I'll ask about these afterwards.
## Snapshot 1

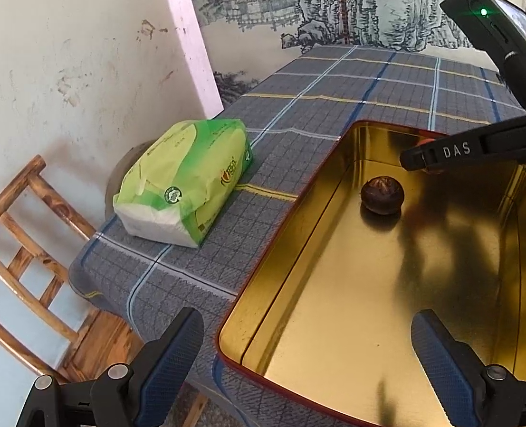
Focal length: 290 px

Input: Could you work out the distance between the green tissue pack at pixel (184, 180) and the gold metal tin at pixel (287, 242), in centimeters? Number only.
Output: 11.2
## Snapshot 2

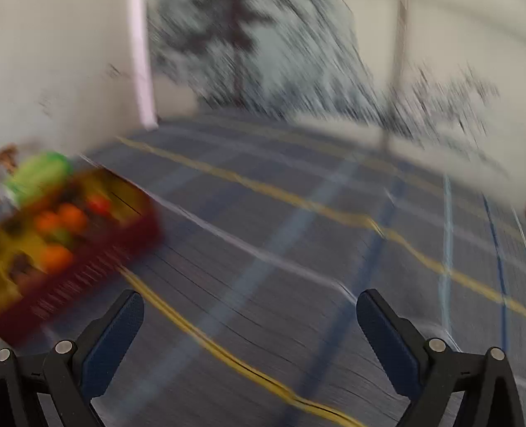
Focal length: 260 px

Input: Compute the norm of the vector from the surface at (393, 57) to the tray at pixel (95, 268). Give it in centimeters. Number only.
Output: 74.3
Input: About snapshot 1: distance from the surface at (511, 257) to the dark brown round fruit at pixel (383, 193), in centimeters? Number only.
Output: 12.5
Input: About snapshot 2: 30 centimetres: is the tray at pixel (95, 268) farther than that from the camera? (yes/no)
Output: No
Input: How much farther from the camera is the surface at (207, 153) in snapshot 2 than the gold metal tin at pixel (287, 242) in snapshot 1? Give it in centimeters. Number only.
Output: 27.7
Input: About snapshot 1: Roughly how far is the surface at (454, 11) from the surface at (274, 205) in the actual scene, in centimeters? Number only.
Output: 21.6
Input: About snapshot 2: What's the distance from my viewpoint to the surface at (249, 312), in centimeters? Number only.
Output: 20.9
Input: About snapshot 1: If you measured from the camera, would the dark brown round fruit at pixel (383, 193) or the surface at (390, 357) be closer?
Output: surface at (390, 357)
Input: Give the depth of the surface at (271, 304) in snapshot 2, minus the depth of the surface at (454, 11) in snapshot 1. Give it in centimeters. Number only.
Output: 11.2
